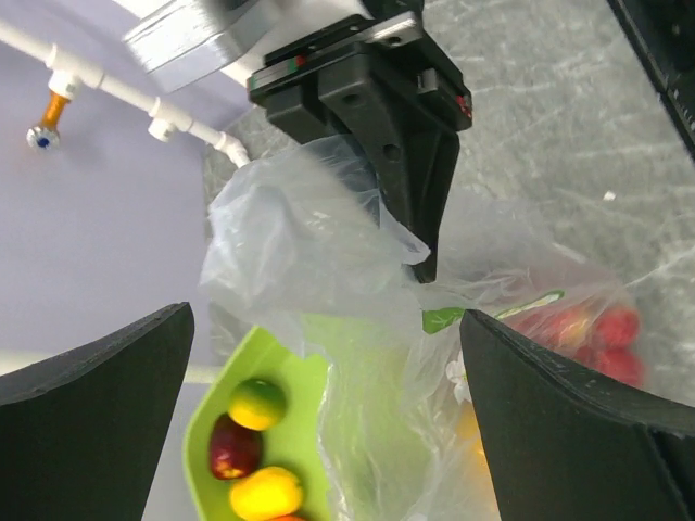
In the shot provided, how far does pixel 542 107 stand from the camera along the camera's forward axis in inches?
20.82

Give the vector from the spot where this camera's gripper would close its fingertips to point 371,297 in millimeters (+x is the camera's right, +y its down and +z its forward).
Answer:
(18, -2, 57)

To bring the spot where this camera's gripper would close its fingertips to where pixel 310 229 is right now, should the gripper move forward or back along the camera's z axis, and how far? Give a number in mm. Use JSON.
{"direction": "forward", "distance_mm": 34}

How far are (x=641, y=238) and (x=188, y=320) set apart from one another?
442 mm

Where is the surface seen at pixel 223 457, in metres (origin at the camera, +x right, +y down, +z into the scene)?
(-0.167, 0.264, 0.623)

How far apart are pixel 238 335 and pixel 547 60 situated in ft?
1.920

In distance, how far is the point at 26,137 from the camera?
677mm

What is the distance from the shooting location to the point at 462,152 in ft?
1.905

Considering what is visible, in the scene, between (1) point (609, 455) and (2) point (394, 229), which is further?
(2) point (394, 229)

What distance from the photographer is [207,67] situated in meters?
0.156

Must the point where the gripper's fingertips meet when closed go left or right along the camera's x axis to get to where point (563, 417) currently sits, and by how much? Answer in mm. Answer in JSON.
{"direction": "right", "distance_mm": 44}

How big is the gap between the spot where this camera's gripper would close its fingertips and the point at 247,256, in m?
0.037

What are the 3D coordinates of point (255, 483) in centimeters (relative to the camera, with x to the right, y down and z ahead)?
(-11.9, 28.8, 60.0)

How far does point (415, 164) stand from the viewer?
0.769 feet

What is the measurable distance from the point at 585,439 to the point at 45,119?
773mm

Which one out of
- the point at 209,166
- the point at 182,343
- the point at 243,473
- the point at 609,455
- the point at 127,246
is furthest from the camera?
the point at 209,166

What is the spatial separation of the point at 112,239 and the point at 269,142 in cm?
30.4

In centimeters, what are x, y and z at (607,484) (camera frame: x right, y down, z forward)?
(3.7, 3.2, 6.7)

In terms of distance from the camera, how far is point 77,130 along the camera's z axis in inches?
29.40

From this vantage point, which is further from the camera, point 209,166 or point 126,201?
point 209,166

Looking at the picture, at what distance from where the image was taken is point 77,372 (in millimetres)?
88

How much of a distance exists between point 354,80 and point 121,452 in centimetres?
14.4

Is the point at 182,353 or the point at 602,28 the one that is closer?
the point at 182,353

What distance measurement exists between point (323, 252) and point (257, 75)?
0.084 m

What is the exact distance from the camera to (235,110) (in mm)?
930

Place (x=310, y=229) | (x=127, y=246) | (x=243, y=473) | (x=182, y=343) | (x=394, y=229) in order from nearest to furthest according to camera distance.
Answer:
(x=182, y=343) < (x=310, y=229) < (x=394, y=229) < (x=243, y=473) < (x=127, y=246)

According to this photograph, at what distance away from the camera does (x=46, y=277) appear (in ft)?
2.074
